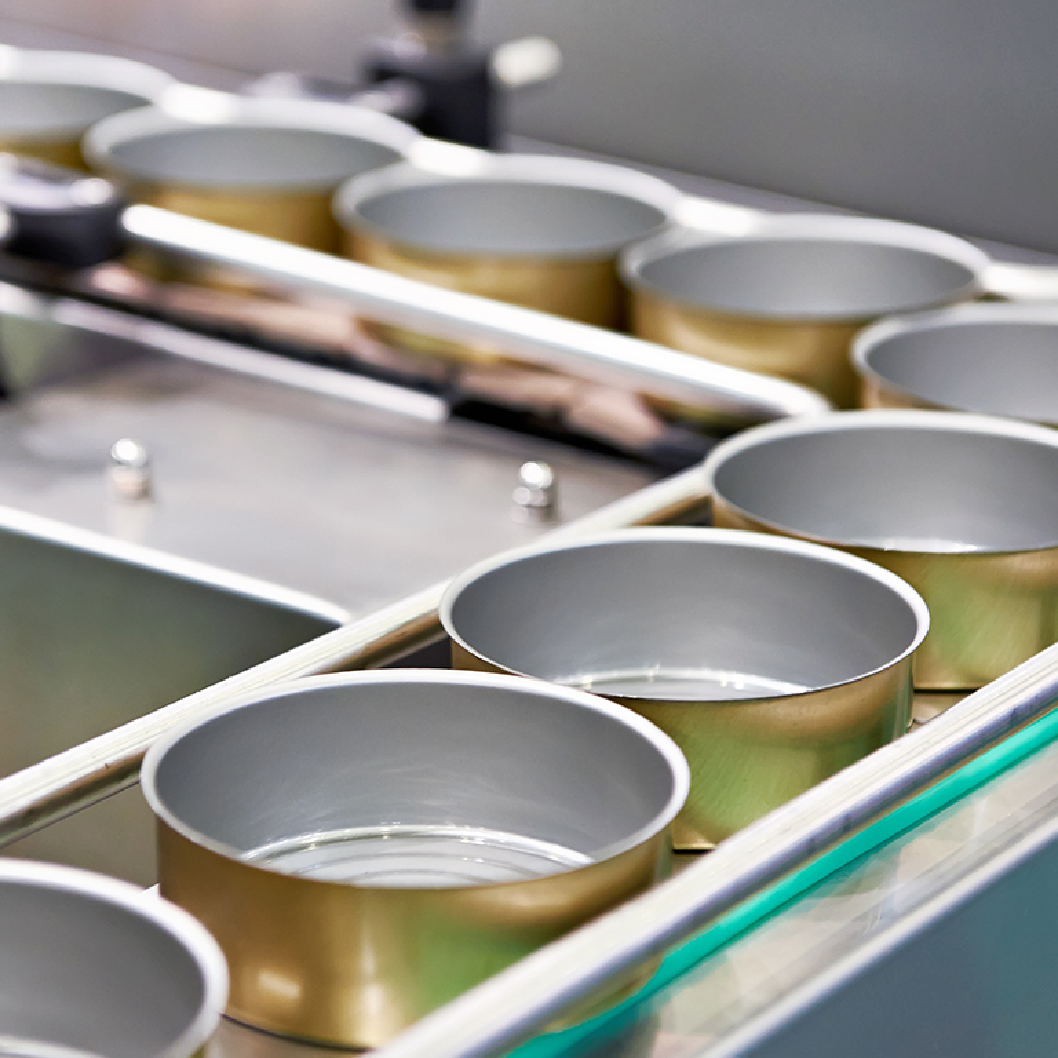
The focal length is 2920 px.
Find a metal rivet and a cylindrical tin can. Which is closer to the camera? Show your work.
Metal rivet: at (128, 470), depth ≈ 63.9 cm
Cylindrical tin can: at (402, 835), depth ≈ 46.7 cm
Compare the depths: 46.7 < 63.9
Closer to the camera: cylindrical tin can
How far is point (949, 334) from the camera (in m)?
0.639
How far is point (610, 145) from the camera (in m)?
0.861
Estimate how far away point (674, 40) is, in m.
0.830
